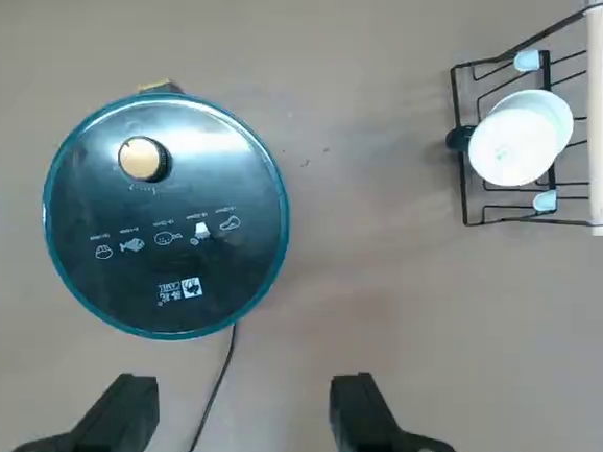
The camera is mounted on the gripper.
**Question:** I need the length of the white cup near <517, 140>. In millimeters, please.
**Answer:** 135 mm

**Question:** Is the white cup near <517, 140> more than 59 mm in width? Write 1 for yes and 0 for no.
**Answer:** 1

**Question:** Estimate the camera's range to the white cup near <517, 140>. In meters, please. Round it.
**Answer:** 0.44 m

